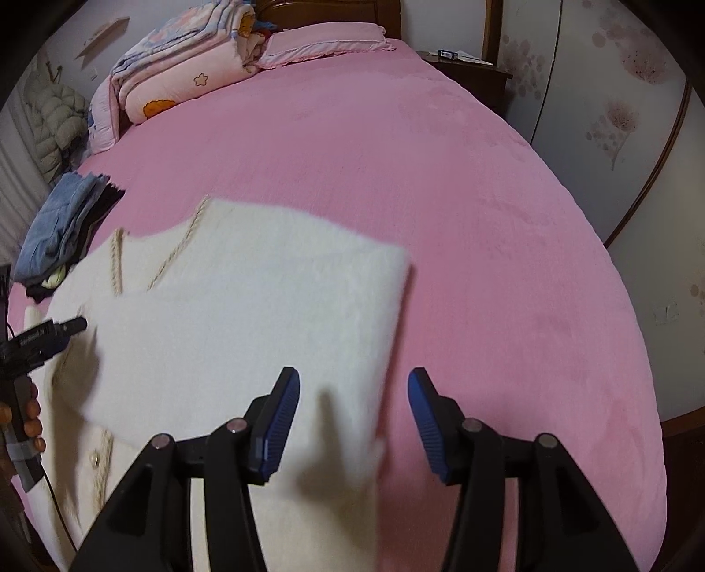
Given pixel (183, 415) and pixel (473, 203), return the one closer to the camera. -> pixel (183, 415)
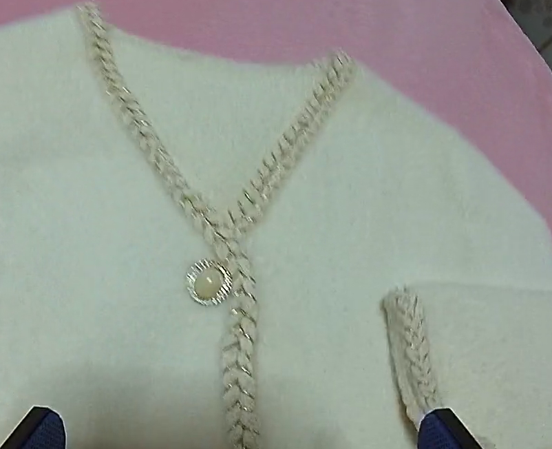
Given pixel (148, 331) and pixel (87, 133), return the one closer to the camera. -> pixel (148, 331)
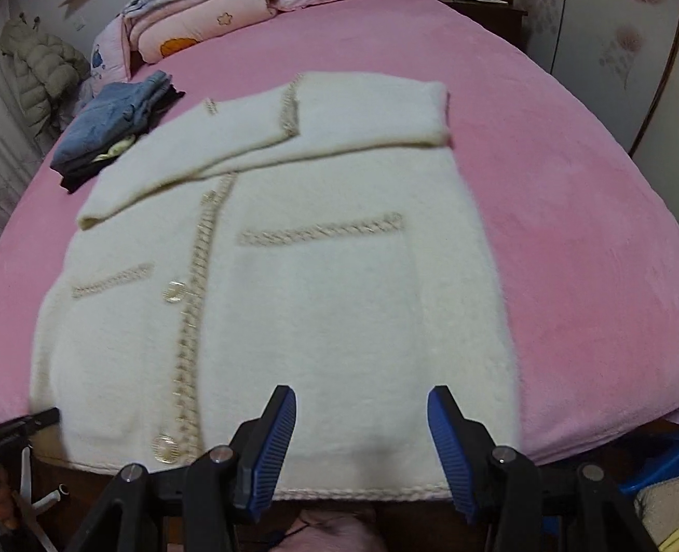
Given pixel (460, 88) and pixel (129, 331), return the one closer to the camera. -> pixel (129, 331)
